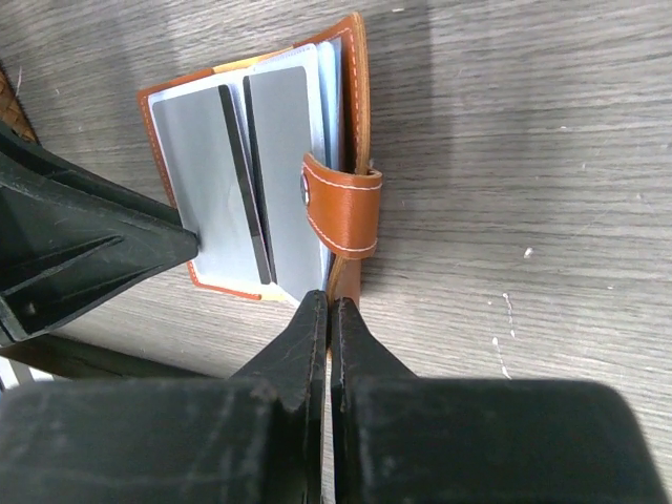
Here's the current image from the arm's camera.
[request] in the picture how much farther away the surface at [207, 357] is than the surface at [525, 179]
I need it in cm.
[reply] 12.9 cm
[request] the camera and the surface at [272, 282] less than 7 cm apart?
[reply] nope
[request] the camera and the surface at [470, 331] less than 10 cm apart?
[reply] nope
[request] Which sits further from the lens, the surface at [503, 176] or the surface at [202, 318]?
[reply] the surface at [202, 318]
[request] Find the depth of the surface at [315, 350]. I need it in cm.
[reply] 9.6 cm
